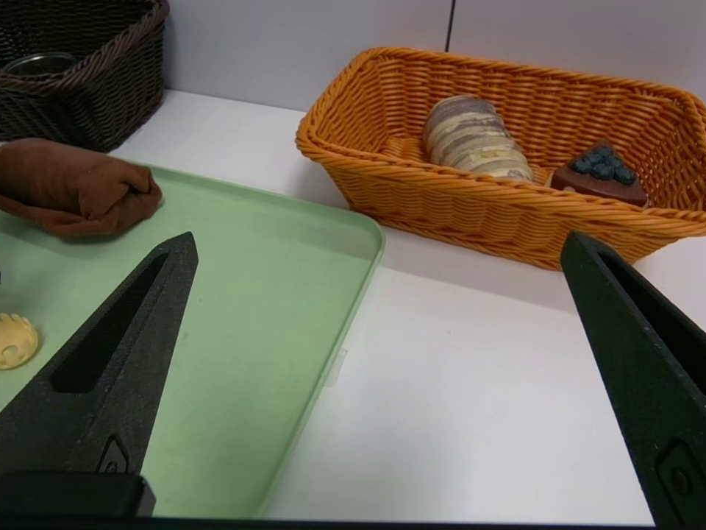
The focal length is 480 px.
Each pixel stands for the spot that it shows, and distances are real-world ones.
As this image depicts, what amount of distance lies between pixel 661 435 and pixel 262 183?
16.70 inches

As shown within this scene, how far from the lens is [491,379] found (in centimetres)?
31.6

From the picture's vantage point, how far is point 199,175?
1.554 ft

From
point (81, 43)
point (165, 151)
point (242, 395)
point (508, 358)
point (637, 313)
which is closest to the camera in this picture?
point (637, 313)

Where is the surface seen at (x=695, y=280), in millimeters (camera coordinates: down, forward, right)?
(12, 381, 268)

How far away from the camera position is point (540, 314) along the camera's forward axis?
355 mm

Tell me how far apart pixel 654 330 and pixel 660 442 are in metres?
0.021

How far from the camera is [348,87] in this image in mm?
428

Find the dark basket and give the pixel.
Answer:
[31,70]

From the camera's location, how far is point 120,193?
1.239 feet

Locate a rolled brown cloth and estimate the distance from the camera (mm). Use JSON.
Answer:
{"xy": [72, 188], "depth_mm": 364}

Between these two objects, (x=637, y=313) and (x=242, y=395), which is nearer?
(x=637, y=313)

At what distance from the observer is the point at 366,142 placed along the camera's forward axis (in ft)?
1.524

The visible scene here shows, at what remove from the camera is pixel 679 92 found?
40.5 centimetres

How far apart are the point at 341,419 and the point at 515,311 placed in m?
0.154

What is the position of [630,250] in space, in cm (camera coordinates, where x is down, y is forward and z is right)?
(-1.0, 33.4, 19.1)

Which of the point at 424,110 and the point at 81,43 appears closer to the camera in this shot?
the point at 424,110

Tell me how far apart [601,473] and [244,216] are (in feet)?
1.070

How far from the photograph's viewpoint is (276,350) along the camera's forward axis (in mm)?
327
